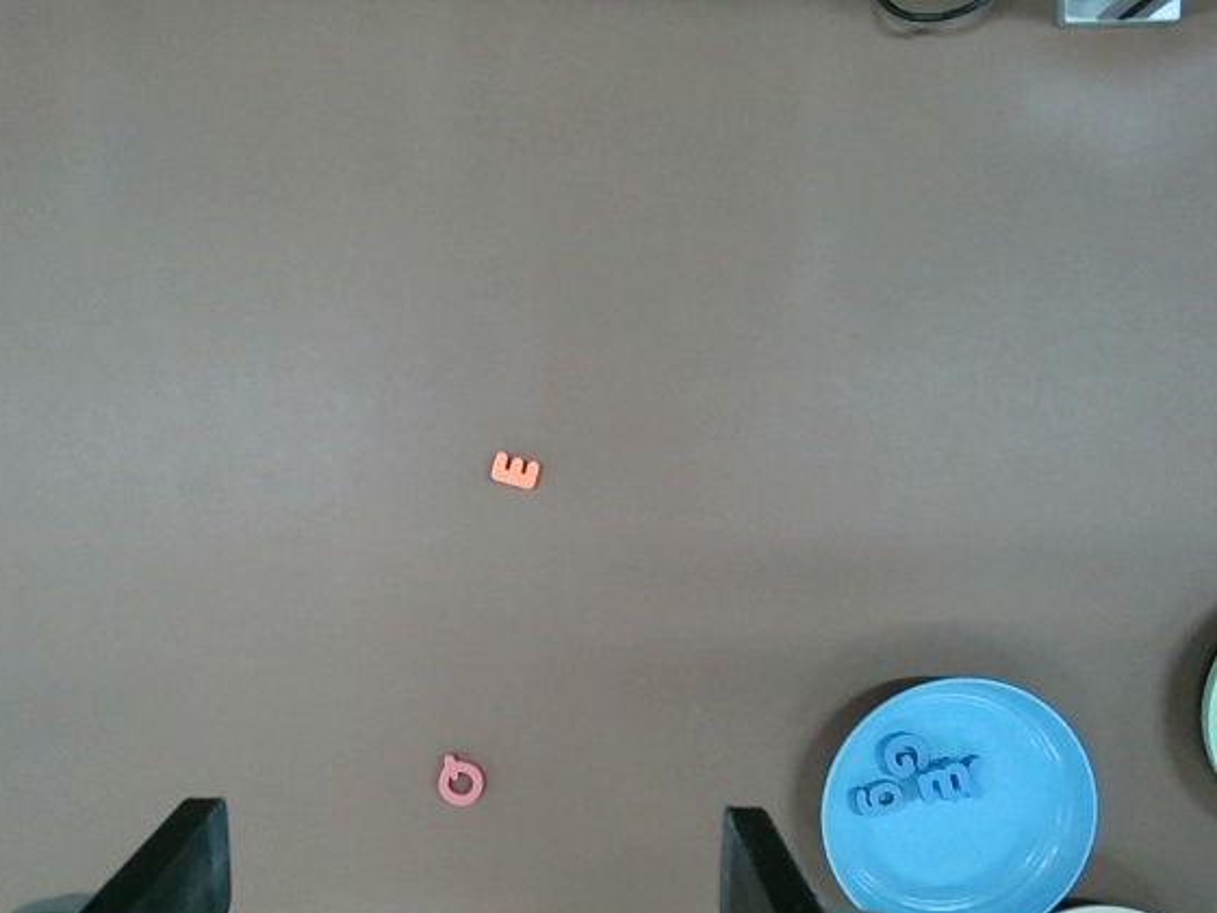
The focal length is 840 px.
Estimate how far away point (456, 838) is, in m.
0.62
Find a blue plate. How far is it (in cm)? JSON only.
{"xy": [959, 801], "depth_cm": 61.7}
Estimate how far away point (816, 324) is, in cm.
60.2
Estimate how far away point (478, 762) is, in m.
0.62
